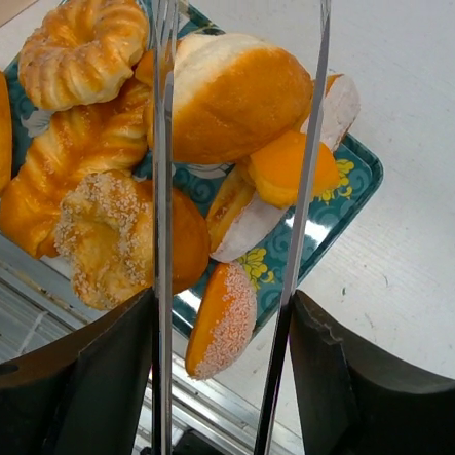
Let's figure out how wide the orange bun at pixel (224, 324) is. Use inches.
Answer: 2.0 inches
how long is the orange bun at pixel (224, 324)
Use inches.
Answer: 4.2 inches
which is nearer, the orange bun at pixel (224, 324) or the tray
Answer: the orange bun
